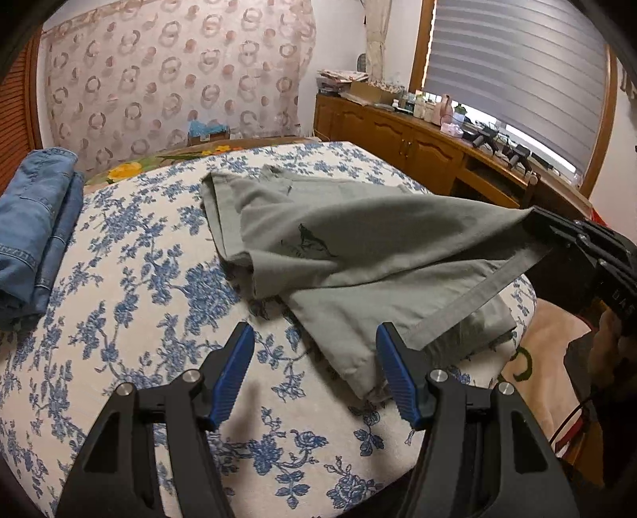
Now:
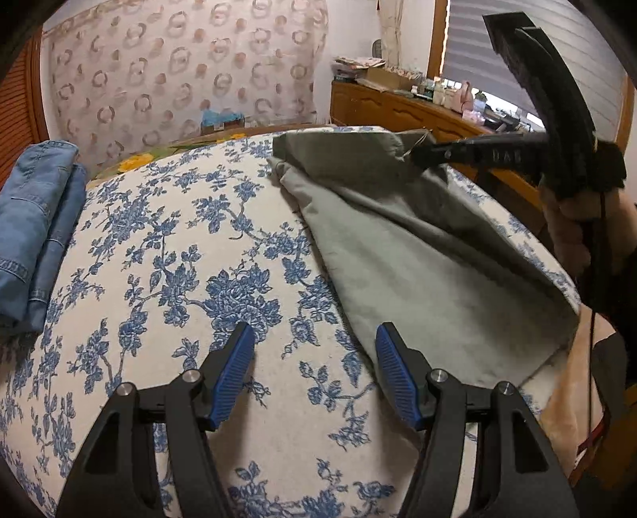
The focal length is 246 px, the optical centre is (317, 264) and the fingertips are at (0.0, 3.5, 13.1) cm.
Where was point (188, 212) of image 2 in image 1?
[173, 218]
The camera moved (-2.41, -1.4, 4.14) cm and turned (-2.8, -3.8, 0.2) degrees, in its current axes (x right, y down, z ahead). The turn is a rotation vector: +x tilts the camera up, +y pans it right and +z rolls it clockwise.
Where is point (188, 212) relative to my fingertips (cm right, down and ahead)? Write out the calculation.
Same point in image 1: (173, 218)
Lens distortion: too large to triangulate
Estimated depth ≈ 20.2 cm
Right of the camera ≈ -12.0 cm
Down from the camera ≈ -4.8 cm
Offset = (right, down, depth) - fingertips = (-12.0, -4.8, 20.2) - (0.0, 3.5, 13.1) = (-12.0, -8.3, 7.1) cm
Would the fingertips close on that exact spot? no
